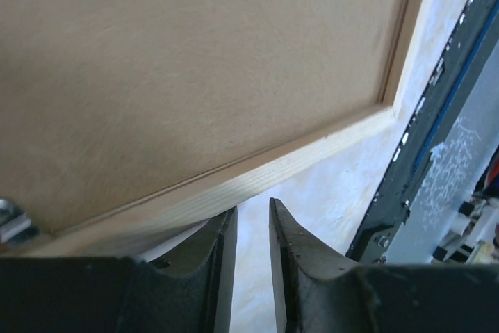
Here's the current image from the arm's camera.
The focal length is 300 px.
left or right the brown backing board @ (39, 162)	left
